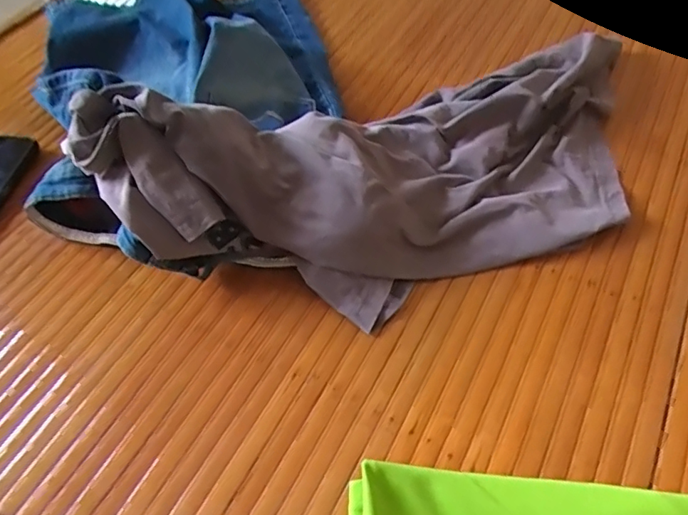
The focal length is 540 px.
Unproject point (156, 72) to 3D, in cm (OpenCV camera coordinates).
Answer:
(-22.7, -22.4, 65.1)

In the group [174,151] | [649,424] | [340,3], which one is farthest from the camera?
[340,3]

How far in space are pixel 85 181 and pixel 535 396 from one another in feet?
1.429

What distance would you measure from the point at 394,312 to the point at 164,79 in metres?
0.397

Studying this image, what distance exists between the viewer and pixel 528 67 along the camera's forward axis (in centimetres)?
59.1

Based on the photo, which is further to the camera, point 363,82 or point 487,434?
point 363,82

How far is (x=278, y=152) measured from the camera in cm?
51.5

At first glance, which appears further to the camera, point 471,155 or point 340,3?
point 340,3

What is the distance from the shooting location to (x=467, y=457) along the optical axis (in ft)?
1.267

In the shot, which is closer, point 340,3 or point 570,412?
point 570,412

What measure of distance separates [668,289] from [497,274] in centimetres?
14.1

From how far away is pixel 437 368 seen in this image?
42.7 cm

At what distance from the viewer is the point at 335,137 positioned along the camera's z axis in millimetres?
494

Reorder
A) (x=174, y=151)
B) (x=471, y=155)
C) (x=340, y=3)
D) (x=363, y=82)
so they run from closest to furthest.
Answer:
(x=174, y=151)
(x=471, y=155)
(x=363, y=82)
(x=340, y=3)

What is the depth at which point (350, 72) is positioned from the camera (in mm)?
644

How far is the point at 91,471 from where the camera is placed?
39.7cm

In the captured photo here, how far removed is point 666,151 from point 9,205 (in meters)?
0.672

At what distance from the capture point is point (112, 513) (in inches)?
14.93

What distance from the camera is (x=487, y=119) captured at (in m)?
0.542

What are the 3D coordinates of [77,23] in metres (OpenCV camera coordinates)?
(-0.320, -0.282, 0.649)

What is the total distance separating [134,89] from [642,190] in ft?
1.545

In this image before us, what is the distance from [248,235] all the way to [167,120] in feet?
0.373

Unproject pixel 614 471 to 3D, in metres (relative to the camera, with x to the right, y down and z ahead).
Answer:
(0.187, 0.149, 0.373)
